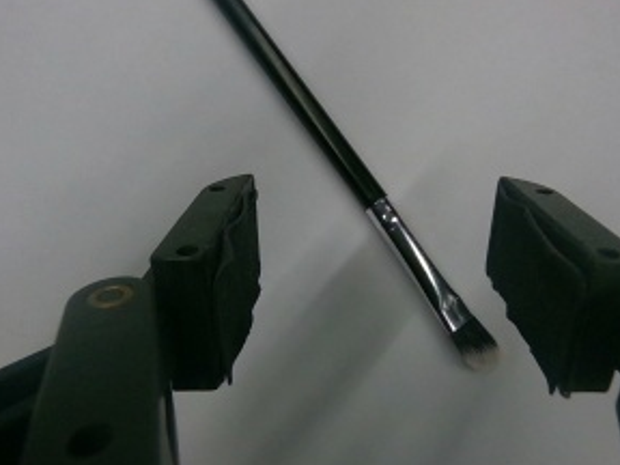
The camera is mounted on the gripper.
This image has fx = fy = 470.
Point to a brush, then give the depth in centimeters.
(392, 224), 13 centimeters
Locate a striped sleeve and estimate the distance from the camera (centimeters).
I don't see the striped sleeve anywhere in the frame.
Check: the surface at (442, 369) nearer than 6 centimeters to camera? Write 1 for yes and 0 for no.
0
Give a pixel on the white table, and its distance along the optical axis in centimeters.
(584, 72), 14 centimeters
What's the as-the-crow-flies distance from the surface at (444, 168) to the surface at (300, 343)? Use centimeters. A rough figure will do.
Straight line: 7 centimeters.
